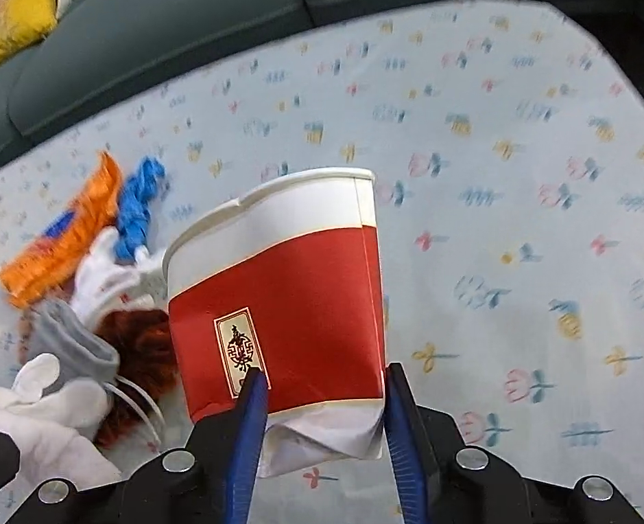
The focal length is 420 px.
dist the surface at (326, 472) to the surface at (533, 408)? 101 millimetres
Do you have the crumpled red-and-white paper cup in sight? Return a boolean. true
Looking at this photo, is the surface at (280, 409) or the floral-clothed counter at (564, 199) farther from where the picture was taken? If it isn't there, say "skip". the floral-clothed counter at (564, 199)
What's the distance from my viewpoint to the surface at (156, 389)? 213 millimetres
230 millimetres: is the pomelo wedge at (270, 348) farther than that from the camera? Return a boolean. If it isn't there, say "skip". skip
